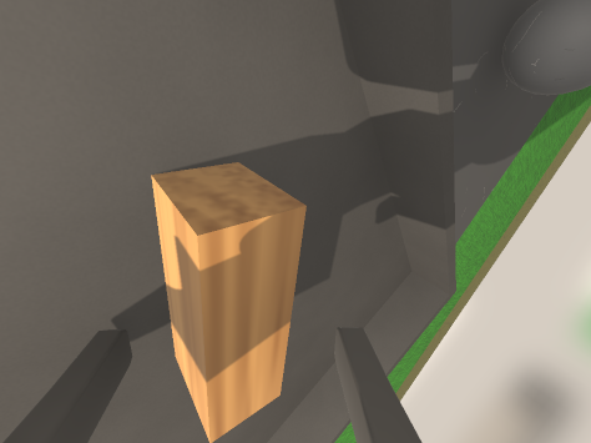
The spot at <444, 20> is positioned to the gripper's right.
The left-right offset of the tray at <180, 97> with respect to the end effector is 1 cm to the left.
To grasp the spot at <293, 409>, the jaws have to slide right.
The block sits 3 cm from the gripper's fingertips.
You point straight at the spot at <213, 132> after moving 0 cm to the left and 5 cm up.
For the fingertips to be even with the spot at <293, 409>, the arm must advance 6 cm.
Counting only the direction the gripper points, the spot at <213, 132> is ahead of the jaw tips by 1 cm.
